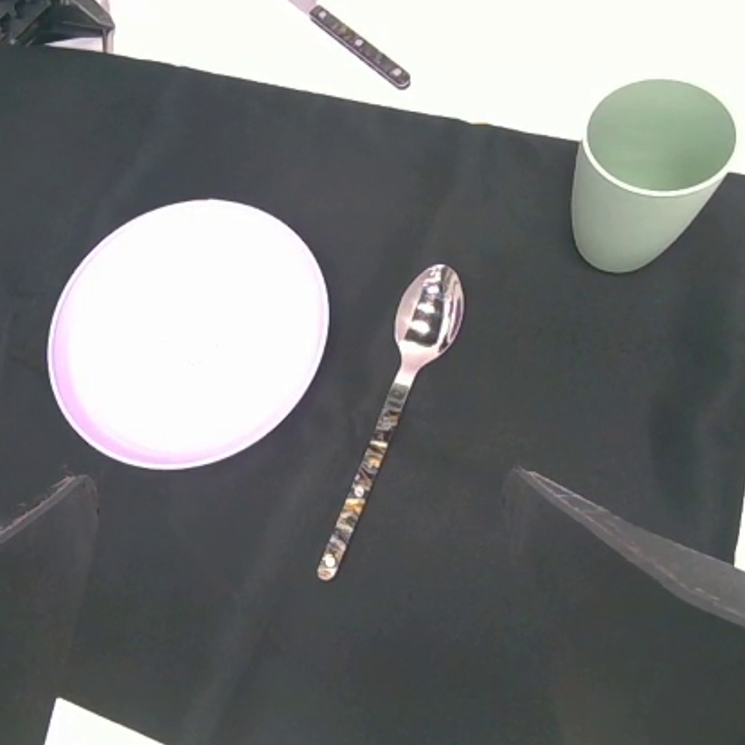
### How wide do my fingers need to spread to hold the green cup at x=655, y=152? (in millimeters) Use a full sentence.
The real width of the green cup at x=655, y=152 is roughly 71 millimeters.

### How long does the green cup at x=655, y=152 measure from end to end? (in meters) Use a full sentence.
The span of the green cup at x=655, y=152 along its longest direction is 0.111 meters.

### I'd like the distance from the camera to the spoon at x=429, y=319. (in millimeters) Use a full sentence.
From where the picture was taken, the spoon at x=429, y=319 is about 446 millimeters away.

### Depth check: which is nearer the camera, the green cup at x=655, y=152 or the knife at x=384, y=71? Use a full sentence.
The green cup at x=655, y=152 and the knife at x=384, y=71 differ in depth, and the closer of them is the green cup.

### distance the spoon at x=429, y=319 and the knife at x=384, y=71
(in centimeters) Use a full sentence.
The distance separating the spoon at x=429, y=319 and the knife at x=384, y=71 is roughly 22.7 centimeters.

